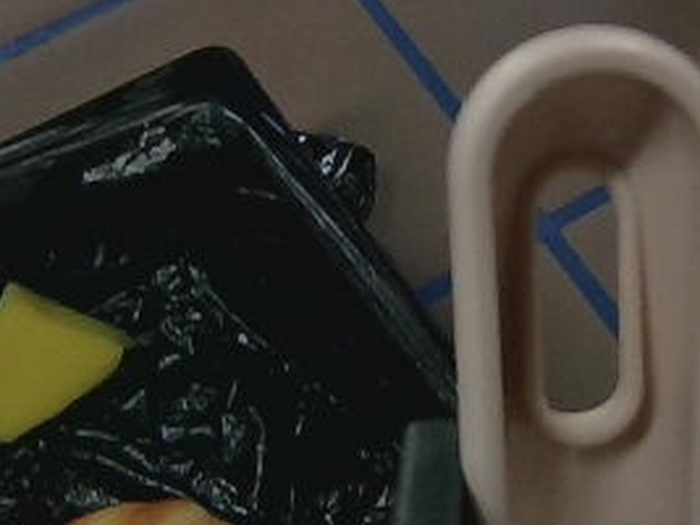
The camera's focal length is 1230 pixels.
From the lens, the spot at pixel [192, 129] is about 0.474 m away.
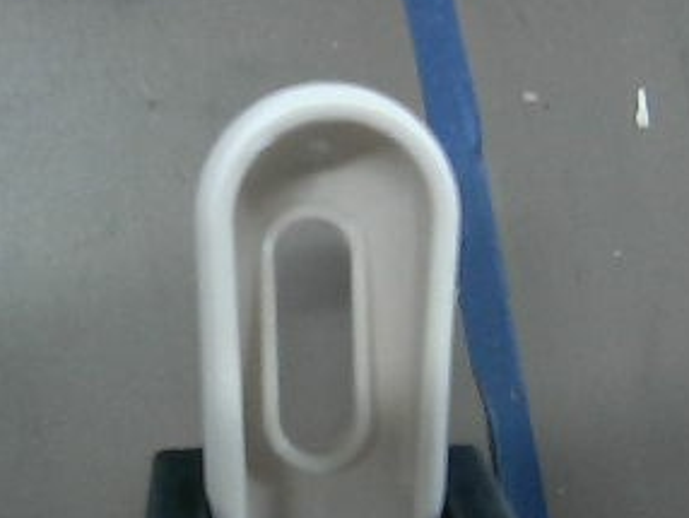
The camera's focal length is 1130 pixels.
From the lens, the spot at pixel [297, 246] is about 0.221 m away.
